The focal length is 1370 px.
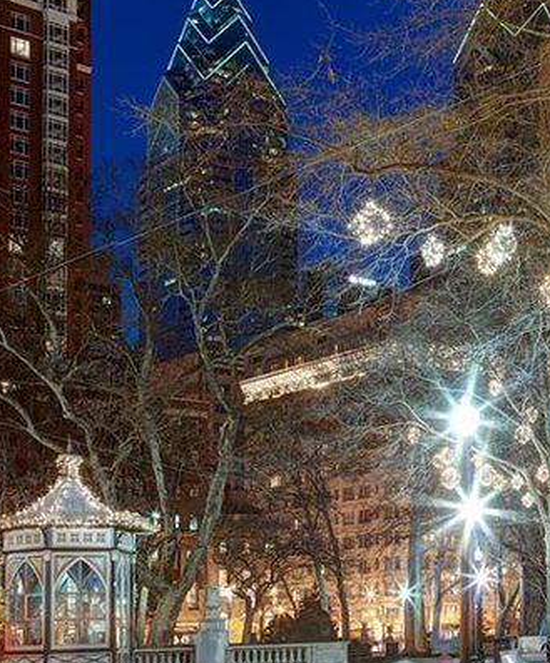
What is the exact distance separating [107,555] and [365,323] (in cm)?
1589

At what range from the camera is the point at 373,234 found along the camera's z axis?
18286 millimetres

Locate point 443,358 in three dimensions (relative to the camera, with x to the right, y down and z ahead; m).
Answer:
(4.56, 0.73, 37.01)

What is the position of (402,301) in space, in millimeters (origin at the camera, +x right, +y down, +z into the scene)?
(3241, -758, 35025)

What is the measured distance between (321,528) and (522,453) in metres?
30.6

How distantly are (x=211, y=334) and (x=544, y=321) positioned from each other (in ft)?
32.3

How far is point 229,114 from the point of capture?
24095mm

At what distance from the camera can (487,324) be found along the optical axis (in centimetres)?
3513

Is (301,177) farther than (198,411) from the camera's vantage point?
No

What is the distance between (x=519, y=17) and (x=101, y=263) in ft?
64.9

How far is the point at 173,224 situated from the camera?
113 feet

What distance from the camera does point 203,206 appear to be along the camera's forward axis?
3504cm

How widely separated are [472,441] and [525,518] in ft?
51.2

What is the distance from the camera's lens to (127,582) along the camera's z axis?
2946 centimetres

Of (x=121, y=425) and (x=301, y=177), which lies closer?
(x=301, y=177)

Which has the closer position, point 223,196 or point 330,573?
point 223,196

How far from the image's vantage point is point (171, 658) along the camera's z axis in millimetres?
36344

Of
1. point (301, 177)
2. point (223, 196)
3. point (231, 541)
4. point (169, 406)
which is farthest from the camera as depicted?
point (231, 541)

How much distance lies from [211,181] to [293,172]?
17.9 metres

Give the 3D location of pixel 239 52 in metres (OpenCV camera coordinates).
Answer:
(-1.91, -15.04, 74.56)

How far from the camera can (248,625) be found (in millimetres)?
73600

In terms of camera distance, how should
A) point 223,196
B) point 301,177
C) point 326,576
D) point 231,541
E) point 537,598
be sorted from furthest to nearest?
point 326,576 > point 231,541 > point 537,598 > point 223,196 > point 301,177

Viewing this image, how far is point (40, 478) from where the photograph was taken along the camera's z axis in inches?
1731
